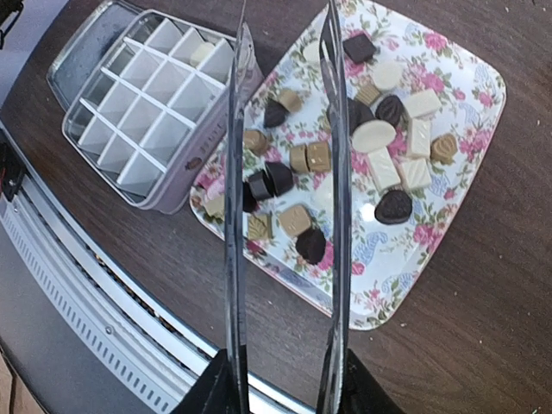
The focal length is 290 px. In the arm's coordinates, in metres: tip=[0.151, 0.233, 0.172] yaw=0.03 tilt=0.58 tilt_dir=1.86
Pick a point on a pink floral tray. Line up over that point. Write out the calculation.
Pink floral tray: at (392, 254)
Spot straight below the gripper: (315, 294)
Gap right in the image ≈ 0.068 m
Gap up in the image ≈ 0.030 m
Image right, in the arm's axes = (cos(yaw), sin(yaw)) = (cos(0.03), sin(0.03)) = (1.000, 0.030)
Image up, in the arm's axes = (-sin(yaw), cos(yaw)) = (-0.030, 1.000)
Move = gap right * image right + gap up * image up = 0.068 * (1.000, 0.030) + 0.030 * (-0.030, 1.000) = (0.067, 0.032) m
Target = tip + move = (0.151, 0.233) + (0.067, 0.032) = (0.218, 0.265) m
Distance to move = sqrt(0.067^2 + 0.032^2) = 0.074 m
Lined up to begin with (within 0.02 m)? 0.074 >= 0.02, so no
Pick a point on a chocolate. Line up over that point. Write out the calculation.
Chocolate: at (393, 209)
Spot straight below the gripper: (315, 294)
Gap right in the image ≈ 0.069 m
Gap up in the image ≈ 0.068 m
Image right, in the arm's axes = (cos(yaw), sin(yaw)) = (cos(0.03), sin(0.03)) = (1.000, 0.030)
Image up, in the arm's axes = (-sin(yaw), cos(yaw)) = (-0.030, 1.000)
Move = gap right * image right + gap up * image up = 0.069 * (1.000, 0.030) + 0.068 * (-0.030, 1.000) = (0.067, 0.070) m
Target = tip + move = (0.151, 0.233) + (0.067, 0.070) = (0.218, 0.303) m
Distance to move = sqrt(0.067^2 + 0.070^2) = 0.097 m
Lined up to begin with (within 0.02 m)? 0.097 >= 0.02, so no
